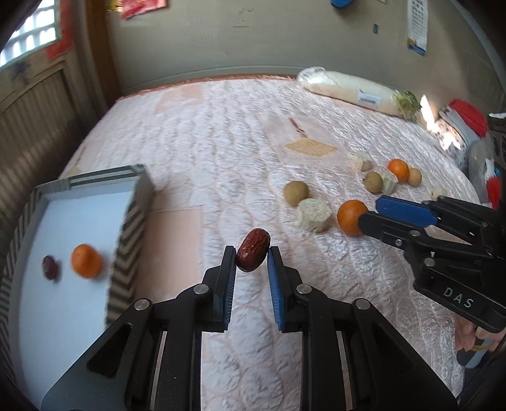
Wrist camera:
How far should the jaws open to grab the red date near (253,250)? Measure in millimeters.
17mm.
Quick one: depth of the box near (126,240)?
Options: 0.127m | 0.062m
0.127m
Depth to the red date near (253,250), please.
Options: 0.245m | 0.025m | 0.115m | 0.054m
0.115m
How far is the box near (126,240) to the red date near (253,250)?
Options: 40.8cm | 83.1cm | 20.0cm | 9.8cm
9.8cm
